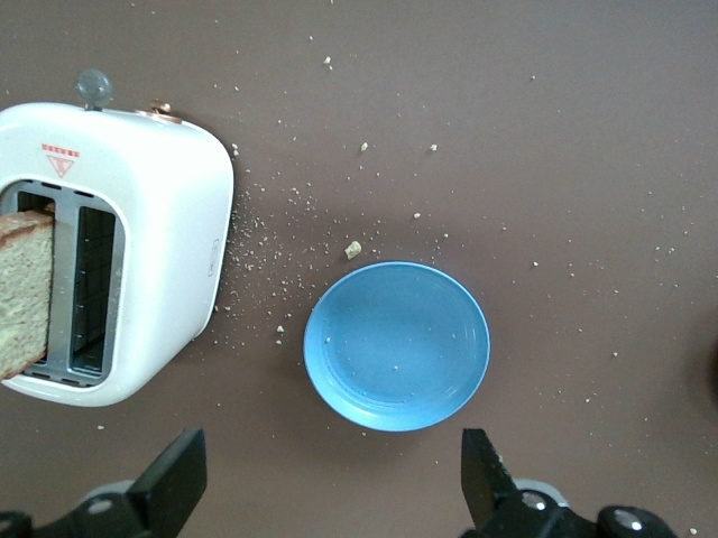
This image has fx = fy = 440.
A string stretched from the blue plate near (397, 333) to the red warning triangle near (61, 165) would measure 33cm.
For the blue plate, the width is 19cm.
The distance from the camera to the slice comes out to 28cm.
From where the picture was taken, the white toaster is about 28cm away.
